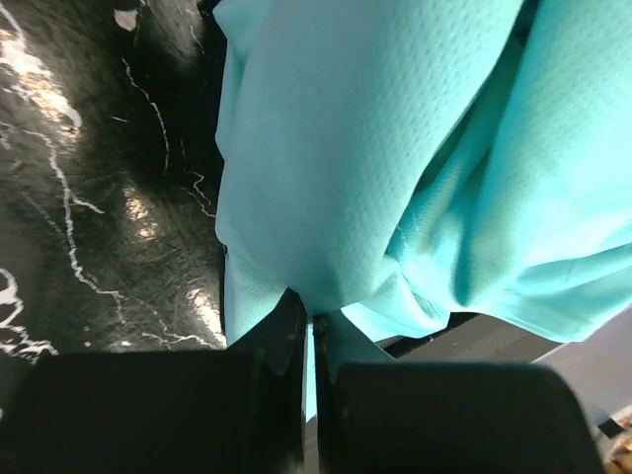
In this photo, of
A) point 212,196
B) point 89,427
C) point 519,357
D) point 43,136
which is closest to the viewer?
point 89,427

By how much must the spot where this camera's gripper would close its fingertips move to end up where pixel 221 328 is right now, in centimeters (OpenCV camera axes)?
(-4.6, 2.5, 4.3)

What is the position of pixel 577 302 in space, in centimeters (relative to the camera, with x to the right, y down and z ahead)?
(15.2, 3.6, 22.3)

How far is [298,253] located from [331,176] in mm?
28

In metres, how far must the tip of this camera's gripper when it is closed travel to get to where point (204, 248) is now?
0.050

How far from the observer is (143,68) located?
0.118m

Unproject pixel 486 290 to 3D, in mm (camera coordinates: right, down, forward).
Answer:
(73, 22, 167)

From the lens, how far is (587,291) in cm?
22.0

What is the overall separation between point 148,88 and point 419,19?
0.284ft

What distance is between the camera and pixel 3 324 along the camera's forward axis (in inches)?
5.79

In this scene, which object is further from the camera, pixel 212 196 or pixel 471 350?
pixel 471 350

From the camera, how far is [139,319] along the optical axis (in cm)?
17.1

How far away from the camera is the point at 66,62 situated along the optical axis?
0.362ft

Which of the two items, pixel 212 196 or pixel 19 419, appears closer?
pixel 19 419

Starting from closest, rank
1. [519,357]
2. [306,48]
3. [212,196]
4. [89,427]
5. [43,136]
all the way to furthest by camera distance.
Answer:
1. [89,427]
2. [306,48]
3. [43,136]
4. [212,196]
5. [519,357]

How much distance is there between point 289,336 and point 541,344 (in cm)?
34.8

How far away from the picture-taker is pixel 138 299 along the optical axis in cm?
16.5

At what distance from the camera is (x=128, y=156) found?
0.131 metres

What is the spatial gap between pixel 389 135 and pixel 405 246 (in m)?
0.060

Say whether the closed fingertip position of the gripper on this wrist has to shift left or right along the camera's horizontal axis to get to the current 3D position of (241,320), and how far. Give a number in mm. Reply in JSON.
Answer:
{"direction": "left", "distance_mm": 31}

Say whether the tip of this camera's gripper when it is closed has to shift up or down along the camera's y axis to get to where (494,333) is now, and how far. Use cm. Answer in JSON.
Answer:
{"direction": "down", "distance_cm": 5.5}

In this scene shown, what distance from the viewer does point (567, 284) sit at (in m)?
0.208

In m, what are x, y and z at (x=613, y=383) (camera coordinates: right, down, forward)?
(0.417, 0.201, 0.537)

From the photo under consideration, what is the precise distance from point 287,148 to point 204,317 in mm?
110

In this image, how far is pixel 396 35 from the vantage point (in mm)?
80

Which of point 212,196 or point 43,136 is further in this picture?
point 212,196

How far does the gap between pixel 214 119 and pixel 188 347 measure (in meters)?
0.114
